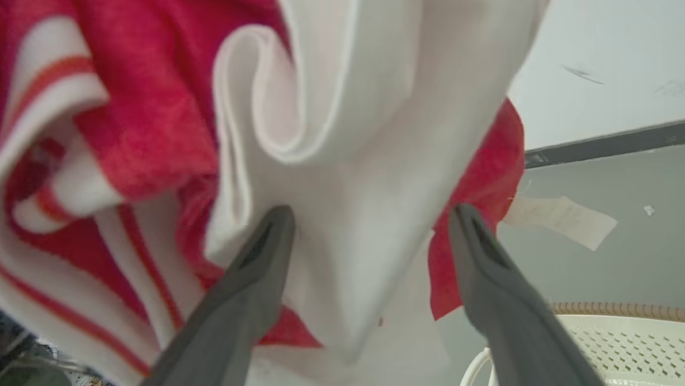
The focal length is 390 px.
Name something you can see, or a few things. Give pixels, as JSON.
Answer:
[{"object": "white panel", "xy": [359, 183]}, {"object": "paper tag", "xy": [561, 218]}]

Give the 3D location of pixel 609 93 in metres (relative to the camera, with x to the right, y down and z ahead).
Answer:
(0.369, -0.138, 0.526)

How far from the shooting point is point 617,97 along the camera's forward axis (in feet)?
1.725

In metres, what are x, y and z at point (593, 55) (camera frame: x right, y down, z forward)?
(0.323, -0.177, 0.490)

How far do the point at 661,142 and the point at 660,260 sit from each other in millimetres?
176

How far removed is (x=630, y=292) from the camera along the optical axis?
509mm

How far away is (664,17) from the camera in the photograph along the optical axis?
406 mm

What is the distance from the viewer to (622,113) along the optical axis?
546 millimetres

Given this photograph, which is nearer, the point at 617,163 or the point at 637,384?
the point at 637,384

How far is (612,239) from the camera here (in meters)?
0.571

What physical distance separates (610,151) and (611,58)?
0.647 feet

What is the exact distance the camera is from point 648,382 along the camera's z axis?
0.389 metres

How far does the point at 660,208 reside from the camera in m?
0.542

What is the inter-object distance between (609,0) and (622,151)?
280 millimetres

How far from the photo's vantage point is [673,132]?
52.6cm

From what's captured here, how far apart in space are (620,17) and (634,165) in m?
0.291
